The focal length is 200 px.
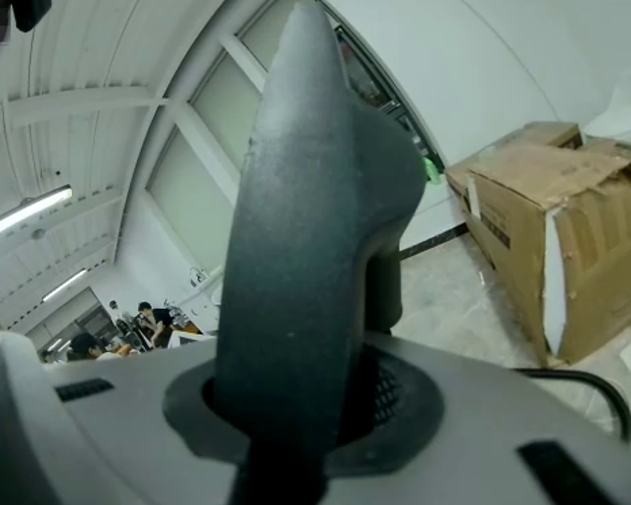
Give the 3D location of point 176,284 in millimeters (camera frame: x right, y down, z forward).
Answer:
(-2455, 640, 3239)

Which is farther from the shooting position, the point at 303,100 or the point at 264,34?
the point at 264,34

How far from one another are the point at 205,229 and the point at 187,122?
1342 mm

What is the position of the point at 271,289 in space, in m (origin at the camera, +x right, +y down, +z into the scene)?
(-0.013, 0.011, 0.059)

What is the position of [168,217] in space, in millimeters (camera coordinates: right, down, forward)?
(-2260, -486, 2693)

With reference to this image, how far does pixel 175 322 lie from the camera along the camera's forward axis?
289.0 cm

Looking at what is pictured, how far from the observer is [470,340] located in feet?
2.624

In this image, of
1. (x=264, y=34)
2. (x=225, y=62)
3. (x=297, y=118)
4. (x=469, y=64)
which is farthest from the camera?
(x=225, y=62)

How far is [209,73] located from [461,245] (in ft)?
8.943

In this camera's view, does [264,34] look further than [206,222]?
No

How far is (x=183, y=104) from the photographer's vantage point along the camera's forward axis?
1.594 m

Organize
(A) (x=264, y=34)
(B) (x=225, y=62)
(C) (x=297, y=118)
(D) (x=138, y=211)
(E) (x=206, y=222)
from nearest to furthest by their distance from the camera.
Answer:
(C) (x=297, y=118) < (A) (x=264, y=34) < (B) (x=225, y=62) < (E) (x=206, y=222) < (D) (x=138, y=211)

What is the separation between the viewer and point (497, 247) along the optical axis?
60.0cm

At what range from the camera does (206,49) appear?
1159 mm

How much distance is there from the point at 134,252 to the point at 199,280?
2200 millimetres

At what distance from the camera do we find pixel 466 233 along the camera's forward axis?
1.354m

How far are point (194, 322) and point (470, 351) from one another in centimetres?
326.6

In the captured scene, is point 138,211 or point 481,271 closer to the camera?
point 481,271

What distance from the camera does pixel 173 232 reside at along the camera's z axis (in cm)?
275.5

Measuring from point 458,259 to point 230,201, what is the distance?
2054 millimetres

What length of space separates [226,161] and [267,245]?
2.193 m

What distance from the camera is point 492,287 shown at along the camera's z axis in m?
0.904

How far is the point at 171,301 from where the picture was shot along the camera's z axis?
313.1 centimetres
